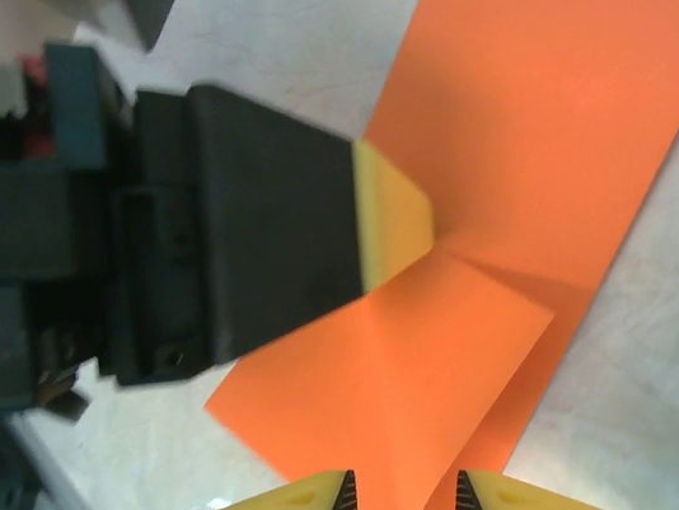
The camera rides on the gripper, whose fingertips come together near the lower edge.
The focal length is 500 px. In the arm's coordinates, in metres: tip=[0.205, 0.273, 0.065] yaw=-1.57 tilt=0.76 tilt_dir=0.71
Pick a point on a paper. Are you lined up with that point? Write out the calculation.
Paper: at (429, 382)
Where the gripper would land if lowered vertically: (512, 446)
Gap right in the image ≈ -0.025 m
Gap up in the image ≈ 0.017 m
Image right, in the arm's axes = (cos(yaw), sin(yaw)) = (cos(-1.57), sin(-1.57)) = (0.001, -1.000)
Image up, in the arm's axes = (-sin(yaw), cos(yaw)) = (1.000, 0.001)
Move = gap right × image right + gap up × image up = -0.025 × (0.001, -1.000) + 0.017 × (1.000, 0.001) = (0.017, 0.025) m
Target = tip + move = (0.205, 0.273) + (0.017, 0.025) = (0.222, 0.298) m
Length of the move = √(0.017² + 0.025²) = 0.030 m
Lined up (within 0.02 m)? 0.030 ≥ 0.02, so no
